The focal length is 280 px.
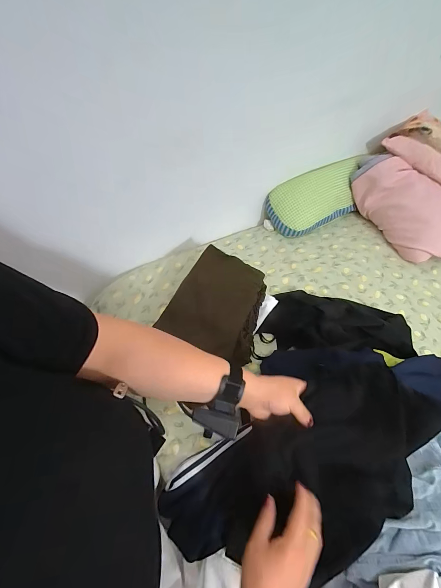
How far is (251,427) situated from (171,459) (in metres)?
0.193

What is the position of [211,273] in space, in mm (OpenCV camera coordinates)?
(-15, -60, 819)

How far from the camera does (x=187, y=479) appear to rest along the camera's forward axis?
1.967 ft

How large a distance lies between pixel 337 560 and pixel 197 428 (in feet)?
1.241

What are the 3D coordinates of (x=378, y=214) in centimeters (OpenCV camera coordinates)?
(59.3, -29.5, 94.6)

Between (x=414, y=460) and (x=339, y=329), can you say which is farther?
(x=339, y=329)

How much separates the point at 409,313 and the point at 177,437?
0.755m

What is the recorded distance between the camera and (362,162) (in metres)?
0.964

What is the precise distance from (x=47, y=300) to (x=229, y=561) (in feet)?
1.854

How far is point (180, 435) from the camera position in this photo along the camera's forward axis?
661 millimetres

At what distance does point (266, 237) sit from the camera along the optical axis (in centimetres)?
101.6

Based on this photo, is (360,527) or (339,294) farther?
(339,294)

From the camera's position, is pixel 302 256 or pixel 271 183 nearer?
pixel 302 256

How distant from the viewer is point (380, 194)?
2.999 ft

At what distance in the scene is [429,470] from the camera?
402 millimetres

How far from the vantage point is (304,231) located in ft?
3.218

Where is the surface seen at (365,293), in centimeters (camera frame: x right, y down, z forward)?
(48.0, -0.1, 83.6)

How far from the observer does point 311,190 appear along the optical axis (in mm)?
967

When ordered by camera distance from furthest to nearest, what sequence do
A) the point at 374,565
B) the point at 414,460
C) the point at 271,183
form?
the point at 271,183, the point at 414,460, the point at 374,565

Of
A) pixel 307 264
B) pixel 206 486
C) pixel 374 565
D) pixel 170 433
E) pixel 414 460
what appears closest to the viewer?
pixel 374 565

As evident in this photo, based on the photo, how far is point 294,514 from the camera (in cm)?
34.4

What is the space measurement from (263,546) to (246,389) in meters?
0.182

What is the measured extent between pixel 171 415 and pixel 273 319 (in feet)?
1.198
